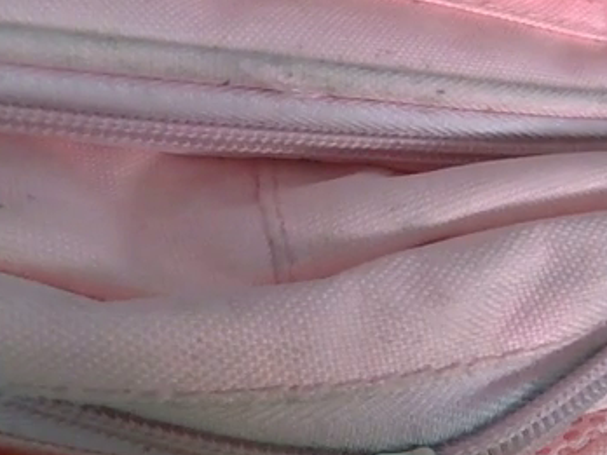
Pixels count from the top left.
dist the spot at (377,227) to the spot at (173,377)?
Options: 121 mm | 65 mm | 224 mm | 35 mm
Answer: 35 mm
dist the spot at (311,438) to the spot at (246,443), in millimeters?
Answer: 8 mm
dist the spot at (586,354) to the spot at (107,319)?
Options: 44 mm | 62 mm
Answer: 62 mm
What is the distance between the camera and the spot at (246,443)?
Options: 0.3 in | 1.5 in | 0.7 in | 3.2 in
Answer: 3.2 in
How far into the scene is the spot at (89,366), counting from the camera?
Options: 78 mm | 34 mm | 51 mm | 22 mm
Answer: 78 mm
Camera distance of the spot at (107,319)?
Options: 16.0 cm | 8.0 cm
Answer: 8.0 cm
